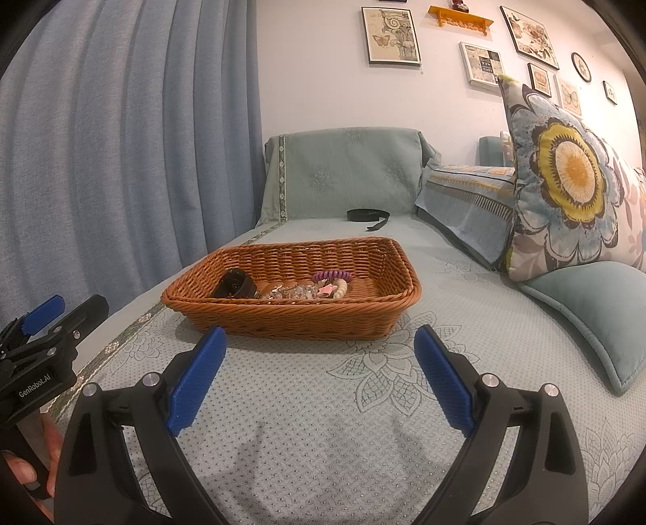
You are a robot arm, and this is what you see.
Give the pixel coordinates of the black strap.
column 368, row 215
